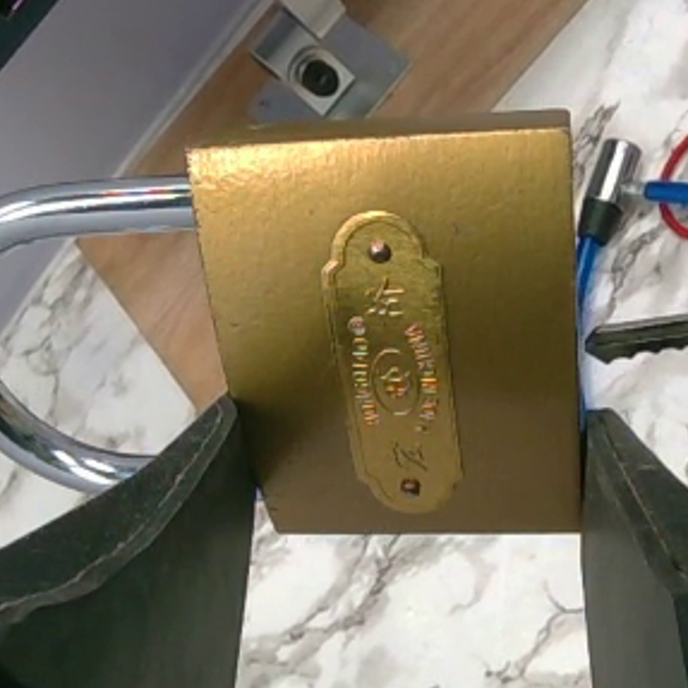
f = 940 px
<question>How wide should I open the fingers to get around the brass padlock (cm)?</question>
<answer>roughly 4.9 cm</answer>
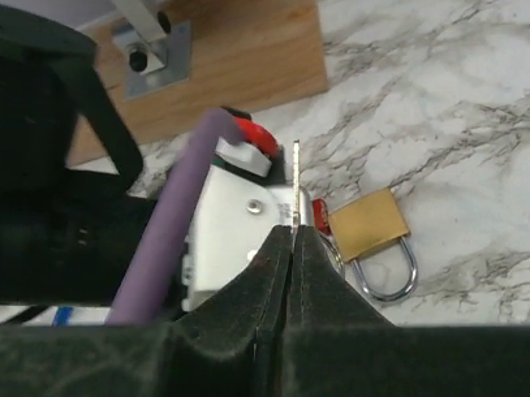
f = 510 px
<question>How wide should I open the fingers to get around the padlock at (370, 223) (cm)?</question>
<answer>roughly 5.8 cm</answer>
